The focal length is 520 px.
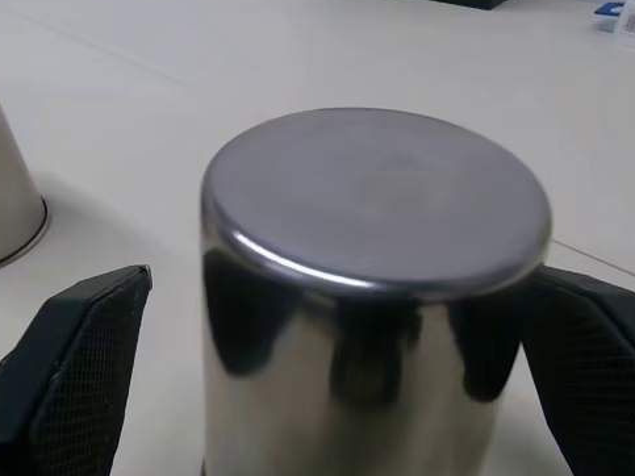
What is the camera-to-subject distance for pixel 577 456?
3.06 inches

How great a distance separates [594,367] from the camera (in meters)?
0.071

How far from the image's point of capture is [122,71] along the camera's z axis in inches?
13.64

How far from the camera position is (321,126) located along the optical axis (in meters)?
0.087

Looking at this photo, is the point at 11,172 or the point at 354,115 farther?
the point at 11,172

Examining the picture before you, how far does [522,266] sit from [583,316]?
0.057 feet

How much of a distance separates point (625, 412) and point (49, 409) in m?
0.072

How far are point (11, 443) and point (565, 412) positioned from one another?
7.4 centimetres

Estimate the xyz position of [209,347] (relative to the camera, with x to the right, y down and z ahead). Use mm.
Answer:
(-18, 18, 85)

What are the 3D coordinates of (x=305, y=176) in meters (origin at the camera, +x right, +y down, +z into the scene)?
(-0.002, -0.009, 0.076)

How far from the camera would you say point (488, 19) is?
0.475m

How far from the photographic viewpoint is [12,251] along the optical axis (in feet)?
0.589

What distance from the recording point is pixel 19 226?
0.180 metres

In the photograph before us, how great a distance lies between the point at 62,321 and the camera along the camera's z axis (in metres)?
0.068

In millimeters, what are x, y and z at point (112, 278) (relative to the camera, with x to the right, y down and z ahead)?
(-35, 7, 86)

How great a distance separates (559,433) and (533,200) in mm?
37

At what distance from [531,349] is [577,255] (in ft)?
0.424

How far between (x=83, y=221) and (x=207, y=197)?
0.145 m

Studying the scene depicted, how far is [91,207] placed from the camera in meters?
0.207
